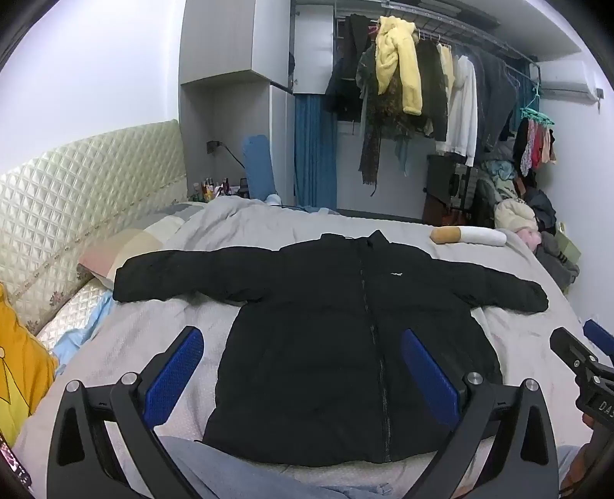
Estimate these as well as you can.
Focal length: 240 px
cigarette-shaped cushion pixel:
(467, 235)
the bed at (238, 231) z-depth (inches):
36.9
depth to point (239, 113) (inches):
55.3
